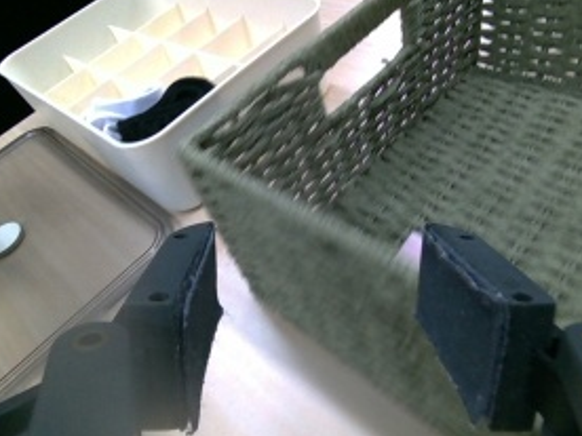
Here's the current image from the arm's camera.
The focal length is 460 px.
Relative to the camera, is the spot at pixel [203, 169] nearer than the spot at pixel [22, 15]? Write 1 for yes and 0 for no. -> 1
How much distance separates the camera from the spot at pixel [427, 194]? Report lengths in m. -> 0.296 m
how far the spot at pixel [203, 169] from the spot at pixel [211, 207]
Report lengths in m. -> 0.031 m
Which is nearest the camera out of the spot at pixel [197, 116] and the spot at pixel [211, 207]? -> The spot at pixel [211, 207]
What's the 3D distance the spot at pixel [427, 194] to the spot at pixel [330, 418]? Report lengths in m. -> 0.150 m
